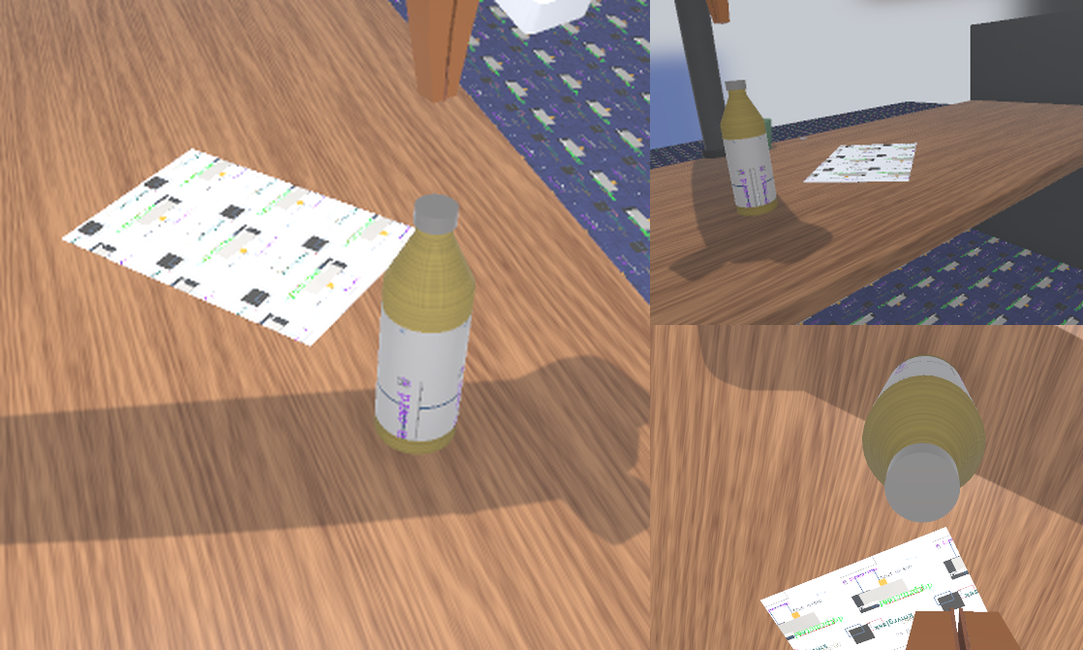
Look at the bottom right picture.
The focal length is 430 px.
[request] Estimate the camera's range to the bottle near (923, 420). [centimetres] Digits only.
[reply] 19.6
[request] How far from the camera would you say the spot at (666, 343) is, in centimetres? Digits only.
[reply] 37.7
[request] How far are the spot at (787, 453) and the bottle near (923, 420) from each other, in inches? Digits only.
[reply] 8.9
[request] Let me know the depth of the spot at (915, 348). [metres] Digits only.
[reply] 0.350
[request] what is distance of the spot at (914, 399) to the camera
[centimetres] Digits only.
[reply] 20.8
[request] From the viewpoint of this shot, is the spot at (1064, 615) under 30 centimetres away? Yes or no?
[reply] no
